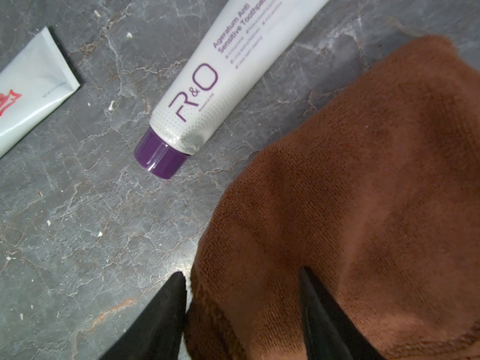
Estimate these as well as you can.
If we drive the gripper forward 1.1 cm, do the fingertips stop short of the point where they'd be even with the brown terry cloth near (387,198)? Yes
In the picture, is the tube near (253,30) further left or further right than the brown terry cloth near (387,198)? left
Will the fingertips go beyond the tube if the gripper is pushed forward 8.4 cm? Yes
